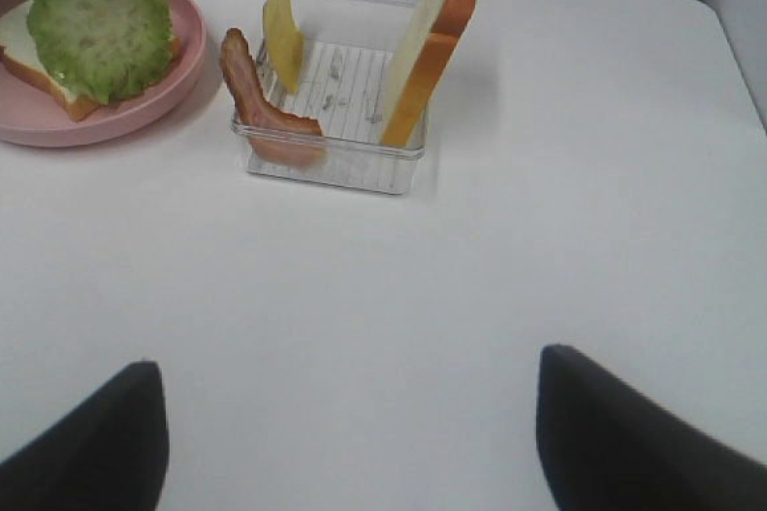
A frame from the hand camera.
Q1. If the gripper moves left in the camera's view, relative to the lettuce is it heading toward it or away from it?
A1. toward it

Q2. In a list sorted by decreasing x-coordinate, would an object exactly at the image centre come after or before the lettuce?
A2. before

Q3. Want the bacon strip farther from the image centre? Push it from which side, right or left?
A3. right

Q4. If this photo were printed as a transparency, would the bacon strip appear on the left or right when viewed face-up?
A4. left

